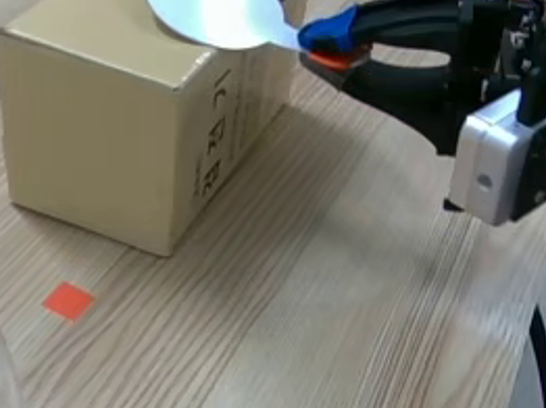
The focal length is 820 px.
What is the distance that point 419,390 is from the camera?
1.231 ft

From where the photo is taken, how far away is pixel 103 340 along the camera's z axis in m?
0.373

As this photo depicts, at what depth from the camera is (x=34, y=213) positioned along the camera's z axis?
433 millimetres

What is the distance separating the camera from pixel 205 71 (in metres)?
0.377

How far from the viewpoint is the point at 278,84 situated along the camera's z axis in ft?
1.665

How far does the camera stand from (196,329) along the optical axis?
0.385m

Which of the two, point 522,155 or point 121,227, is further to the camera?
point 121,227

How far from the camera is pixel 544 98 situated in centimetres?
30.9

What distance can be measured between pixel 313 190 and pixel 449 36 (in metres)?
0.146

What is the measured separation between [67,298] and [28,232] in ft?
0.176

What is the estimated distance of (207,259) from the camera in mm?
424

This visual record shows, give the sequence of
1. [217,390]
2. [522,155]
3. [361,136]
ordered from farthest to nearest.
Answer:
1. [361,136]
2. [217,390]
3. [522,155]

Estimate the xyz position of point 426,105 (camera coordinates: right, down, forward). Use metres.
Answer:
(0.070, -0.046, 0.390)

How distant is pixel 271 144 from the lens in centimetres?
51.1

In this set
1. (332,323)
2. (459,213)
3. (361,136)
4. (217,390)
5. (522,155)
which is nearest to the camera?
(522,155)

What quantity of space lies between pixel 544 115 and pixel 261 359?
0.531 ft

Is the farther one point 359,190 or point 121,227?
point 359,190

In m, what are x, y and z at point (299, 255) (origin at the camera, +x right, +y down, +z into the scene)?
(0.013, 0.027, 0.435)

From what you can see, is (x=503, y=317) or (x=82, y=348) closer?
(x=82, y=348)

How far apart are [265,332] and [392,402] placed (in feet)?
0.222

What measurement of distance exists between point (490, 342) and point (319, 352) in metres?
0.086

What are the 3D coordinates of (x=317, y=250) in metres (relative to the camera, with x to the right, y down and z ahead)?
(0.023, 0.025, 0.440)

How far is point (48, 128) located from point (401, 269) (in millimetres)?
195
